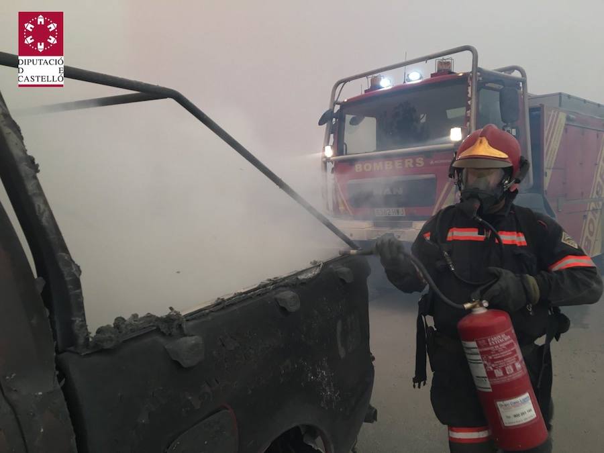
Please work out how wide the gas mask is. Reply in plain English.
The span of the gas mask from edge to edge is 0.19 metres.

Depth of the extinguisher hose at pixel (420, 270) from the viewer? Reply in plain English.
In camera coordinates, the extinguisher hose at pixel (420, 270) has a depth of 2.19 metres.

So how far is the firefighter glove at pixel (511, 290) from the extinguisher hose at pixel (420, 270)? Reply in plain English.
The segment joining the firefighter glove at pixel (511, 290) and the extinguisher hose at pixel (420, 270) has a length of 0.36 metres.

